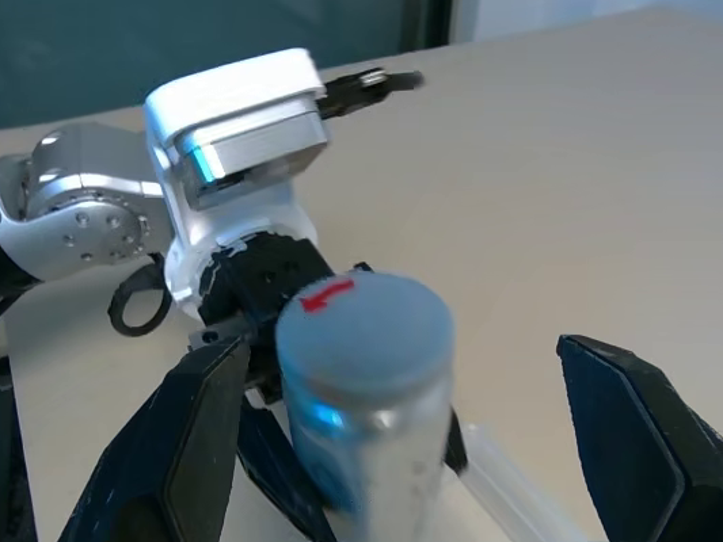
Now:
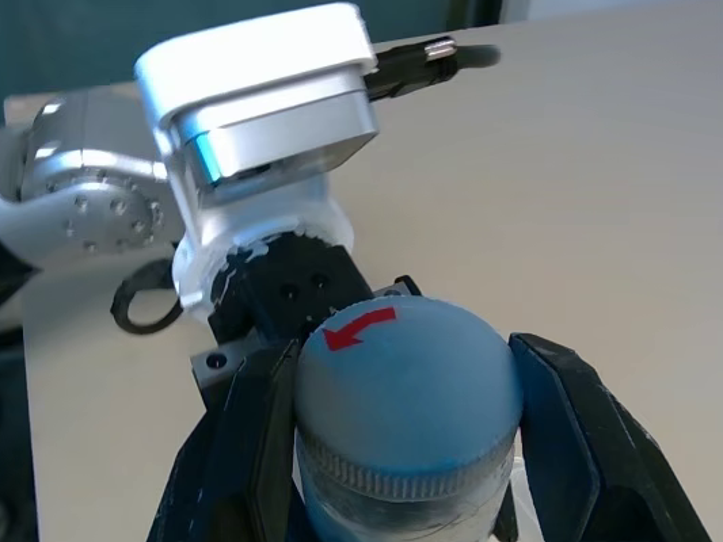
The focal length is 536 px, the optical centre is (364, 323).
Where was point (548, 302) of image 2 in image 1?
[499, 289]
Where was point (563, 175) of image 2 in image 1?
[507, 179]
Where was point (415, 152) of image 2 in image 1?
[373, 165]
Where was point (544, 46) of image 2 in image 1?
[485, 67]
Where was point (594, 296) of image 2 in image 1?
[540, 281]
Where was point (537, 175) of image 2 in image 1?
[484, 180]
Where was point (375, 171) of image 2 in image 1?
[337, 184]
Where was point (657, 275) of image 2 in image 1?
[593, 261]
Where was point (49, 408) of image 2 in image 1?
[49, 408]
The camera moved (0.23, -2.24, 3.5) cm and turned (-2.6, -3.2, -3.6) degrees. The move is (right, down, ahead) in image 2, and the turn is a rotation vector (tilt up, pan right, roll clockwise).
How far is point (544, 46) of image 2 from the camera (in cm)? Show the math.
Same point in image 1: (485, 67)
Lens distortion: small
Without the rotation = (485, 67) rotated by (2.6, 3.2, 3.6) degrees = (537, 42)
Shift in x = 537 - 544 = -7 px, too small to triangulate
Depth by eye: about 68.0 cm
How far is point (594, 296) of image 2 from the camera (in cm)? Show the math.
Same point in image 1: (540, 281)
Lens distortion: small
Without the rotation = (540, 281) rotated by (2.6, 3.2, 3.6) degrees = (578, 268)
Shift in y = 268 - 296 = -28 px
Pixels from centre = 268 - 323 = -55 px
Depth = (focal length * move down - pixels from centre * move ahead) / shift = (536 * (-2.24) - (-55) * 3.5) / (-28) = (-1200.64 - (-192.5)) / (-28) = -1008.14 / (-28) = 36.0 cm
